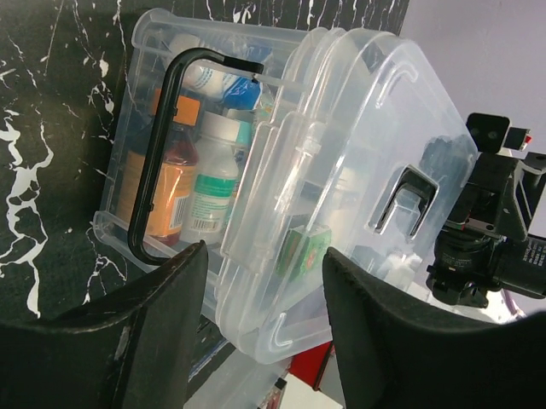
Along where the gripper points, the separation between its tips and the green packet is 13 mm.
The lateral move that lines the hand up with the green packet is 28 mm right.
